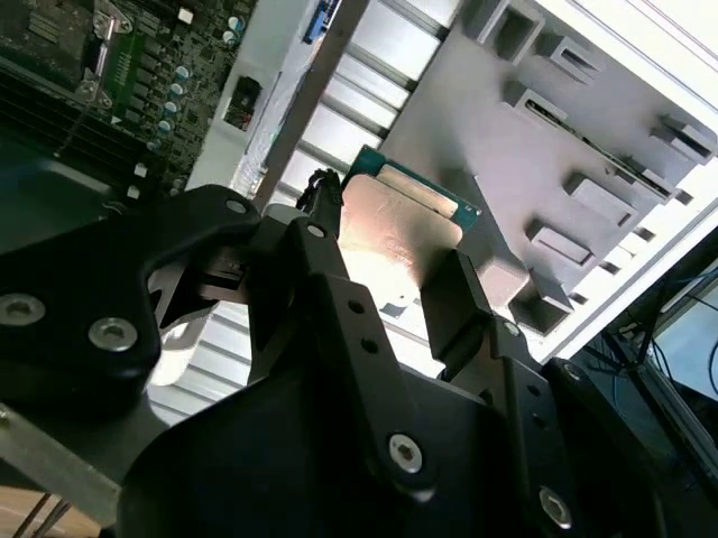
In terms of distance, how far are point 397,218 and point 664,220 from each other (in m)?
0.33

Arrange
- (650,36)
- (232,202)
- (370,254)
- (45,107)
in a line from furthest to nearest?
(45,107), (650,36), (370,254), (232,202)

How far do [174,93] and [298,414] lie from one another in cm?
30.4

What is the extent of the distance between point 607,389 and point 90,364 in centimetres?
185.7

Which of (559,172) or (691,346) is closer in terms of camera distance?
(559,172)

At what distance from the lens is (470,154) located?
1.120 feet

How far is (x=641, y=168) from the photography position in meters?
0.32

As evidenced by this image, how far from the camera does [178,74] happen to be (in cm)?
29.7

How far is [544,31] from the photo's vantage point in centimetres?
29.3

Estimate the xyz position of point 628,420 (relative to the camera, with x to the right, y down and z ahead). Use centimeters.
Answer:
(103.9, 59.6, 168.4)

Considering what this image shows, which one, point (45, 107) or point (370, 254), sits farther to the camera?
point (45, 107)

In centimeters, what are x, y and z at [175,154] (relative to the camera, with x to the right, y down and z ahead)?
(-13.7, -8.4, 33.4)

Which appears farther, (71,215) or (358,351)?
(71,215)

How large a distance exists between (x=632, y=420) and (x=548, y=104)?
5.926ft

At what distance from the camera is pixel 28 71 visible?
305mm

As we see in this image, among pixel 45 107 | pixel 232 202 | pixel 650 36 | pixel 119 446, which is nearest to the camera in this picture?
pixel 119 446

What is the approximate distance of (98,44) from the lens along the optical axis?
29.4 centimetres

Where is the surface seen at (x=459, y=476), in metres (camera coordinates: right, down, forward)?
(0.017, 0.035, 0.073)

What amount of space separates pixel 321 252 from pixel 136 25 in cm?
27.6

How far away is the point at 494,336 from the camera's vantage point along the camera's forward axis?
0.12 metres

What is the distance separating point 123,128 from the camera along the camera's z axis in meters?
0.33

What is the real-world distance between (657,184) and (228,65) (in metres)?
0.32

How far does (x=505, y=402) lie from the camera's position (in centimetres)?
9.0
